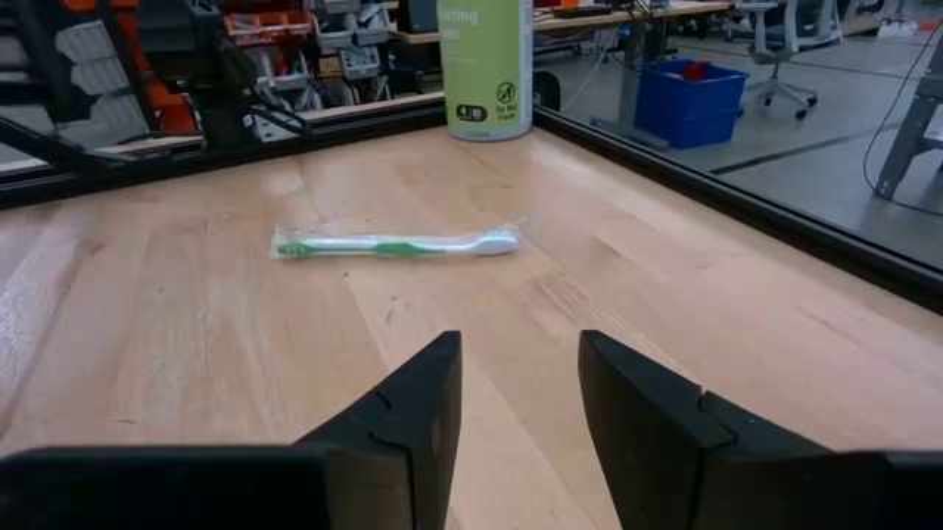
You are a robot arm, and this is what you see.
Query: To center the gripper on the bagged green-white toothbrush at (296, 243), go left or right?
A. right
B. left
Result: B
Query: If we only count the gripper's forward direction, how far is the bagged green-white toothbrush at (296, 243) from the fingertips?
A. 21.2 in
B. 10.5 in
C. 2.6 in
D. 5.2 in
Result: B
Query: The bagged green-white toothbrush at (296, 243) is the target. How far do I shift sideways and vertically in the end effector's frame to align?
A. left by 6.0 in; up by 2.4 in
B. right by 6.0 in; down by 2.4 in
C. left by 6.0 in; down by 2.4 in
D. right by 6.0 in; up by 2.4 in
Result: C
